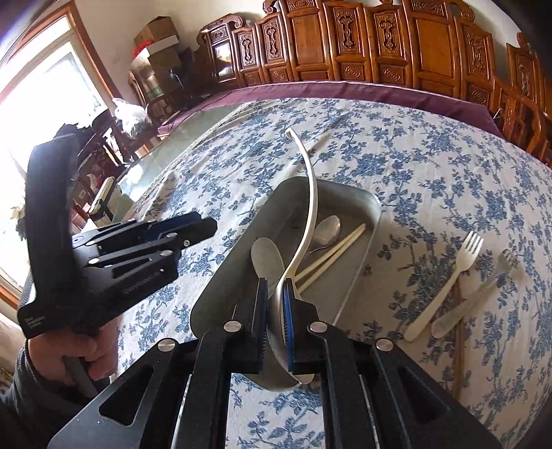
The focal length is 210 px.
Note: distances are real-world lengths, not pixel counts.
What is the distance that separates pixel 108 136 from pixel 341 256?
75.24 inches

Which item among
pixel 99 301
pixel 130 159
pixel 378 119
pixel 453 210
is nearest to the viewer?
pixel 99 301

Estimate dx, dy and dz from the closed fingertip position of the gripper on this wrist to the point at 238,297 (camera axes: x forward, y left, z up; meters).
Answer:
(0.101, 0.041, -0.036)

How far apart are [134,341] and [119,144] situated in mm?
1475

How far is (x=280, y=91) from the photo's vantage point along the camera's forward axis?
969 millimetres

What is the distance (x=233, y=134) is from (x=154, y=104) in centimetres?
133.5

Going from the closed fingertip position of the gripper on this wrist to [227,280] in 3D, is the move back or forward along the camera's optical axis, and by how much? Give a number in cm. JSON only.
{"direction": "forward", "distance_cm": 8.4}

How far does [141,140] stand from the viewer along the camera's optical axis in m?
1.371

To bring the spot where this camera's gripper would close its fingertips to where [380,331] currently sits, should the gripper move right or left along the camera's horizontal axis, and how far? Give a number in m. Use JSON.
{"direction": "right", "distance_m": 0.101}

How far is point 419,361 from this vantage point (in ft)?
0.458

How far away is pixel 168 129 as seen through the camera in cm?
121.5

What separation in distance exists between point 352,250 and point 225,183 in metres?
0.254

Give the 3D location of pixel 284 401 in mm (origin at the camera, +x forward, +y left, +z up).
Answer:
(157, -10, -161)

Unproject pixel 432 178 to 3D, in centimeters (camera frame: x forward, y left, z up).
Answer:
(25.4, -24.4, 8.5)

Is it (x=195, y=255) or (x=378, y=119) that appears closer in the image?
(x=195, y=255)

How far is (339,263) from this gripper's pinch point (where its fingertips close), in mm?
120

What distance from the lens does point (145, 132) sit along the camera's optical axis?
1.366 meters

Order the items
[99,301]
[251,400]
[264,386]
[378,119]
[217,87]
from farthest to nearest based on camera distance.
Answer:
[217,87], [378,119], [251,400], [264,386], [99,301]

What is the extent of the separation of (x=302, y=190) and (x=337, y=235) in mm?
70

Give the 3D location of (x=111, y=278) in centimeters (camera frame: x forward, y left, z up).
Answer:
(8.9, 8.9, -2.5)

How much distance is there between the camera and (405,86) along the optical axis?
0.734 meters

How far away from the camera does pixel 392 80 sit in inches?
29.61

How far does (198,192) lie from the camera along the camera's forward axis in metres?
0.389

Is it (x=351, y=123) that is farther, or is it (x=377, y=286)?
(x=351, y=123)

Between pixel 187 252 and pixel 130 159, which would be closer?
pixel 187 252

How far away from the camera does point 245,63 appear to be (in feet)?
3.731

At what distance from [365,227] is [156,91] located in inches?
77.13
